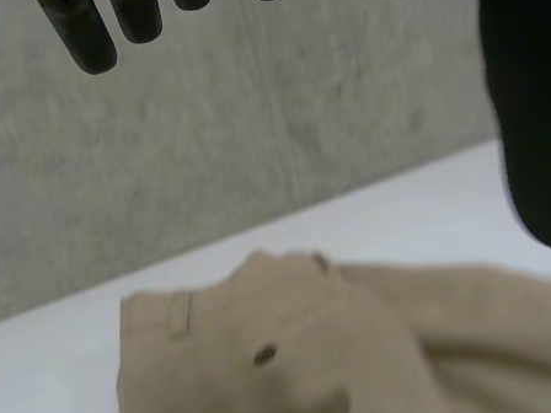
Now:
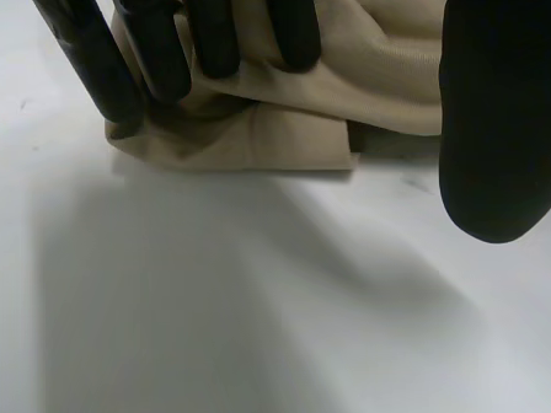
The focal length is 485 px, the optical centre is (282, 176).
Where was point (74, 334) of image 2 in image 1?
out of view
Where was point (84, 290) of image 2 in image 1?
out of view
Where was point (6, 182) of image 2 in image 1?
out of view
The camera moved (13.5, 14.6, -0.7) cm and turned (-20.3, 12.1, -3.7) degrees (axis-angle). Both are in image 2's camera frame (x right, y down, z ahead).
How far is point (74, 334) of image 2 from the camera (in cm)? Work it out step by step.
Same point in image 1: out of view, so can't triangulate
Depth ~ 20.6 cm
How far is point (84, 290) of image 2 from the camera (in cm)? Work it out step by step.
Same point in image 1: out of view, so can't triangulate
Depth ~ 22.1 cm
